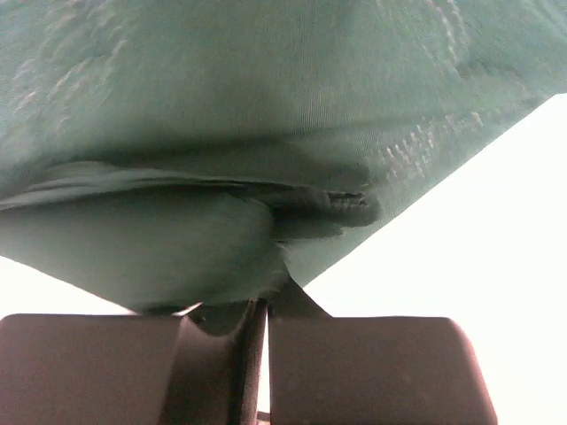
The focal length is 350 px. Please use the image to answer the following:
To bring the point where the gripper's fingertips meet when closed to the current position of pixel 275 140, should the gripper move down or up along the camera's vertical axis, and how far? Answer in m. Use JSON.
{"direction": "up", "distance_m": 0.044}

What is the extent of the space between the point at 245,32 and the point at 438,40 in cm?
6.4

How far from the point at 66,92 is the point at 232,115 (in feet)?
0.172

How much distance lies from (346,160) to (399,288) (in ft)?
0.398

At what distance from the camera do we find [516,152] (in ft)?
0.497

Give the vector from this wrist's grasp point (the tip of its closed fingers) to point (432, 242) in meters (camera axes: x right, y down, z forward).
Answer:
(0.088, -0.003, 0.041)

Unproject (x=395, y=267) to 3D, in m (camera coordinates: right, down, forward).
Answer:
(0.066, 0.030, 0.206)

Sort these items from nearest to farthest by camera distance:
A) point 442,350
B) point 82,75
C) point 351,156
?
1. point 442,350
2. point 82,75
3. point 351,156

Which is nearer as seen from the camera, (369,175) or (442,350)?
(442,350)

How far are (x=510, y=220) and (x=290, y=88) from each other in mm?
145

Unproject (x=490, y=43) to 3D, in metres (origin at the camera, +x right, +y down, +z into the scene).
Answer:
(0.071, -0.060, 0.117)

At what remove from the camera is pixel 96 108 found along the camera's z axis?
111 millimetres

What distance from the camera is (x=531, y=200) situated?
17.3 cm

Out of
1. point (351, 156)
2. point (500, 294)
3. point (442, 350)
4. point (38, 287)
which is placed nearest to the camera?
point (442, 350)

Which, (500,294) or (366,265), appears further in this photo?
(500,294)

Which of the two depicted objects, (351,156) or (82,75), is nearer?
(82,75)

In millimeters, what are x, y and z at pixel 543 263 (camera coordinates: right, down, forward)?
(160, 28, 212)

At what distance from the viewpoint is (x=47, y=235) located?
0.368 feet

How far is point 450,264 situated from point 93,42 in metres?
0.204

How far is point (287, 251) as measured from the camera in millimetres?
140

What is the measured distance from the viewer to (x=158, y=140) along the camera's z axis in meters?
0.117

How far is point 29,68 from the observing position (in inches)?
4.06

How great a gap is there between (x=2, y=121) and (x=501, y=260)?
0.811ft

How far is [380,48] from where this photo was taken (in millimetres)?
112

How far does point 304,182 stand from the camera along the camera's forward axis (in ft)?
0.427

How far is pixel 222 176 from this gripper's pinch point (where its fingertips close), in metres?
0.043

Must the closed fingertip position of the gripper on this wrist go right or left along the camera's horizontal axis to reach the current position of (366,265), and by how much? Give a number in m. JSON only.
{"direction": "right", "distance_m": 0.055}
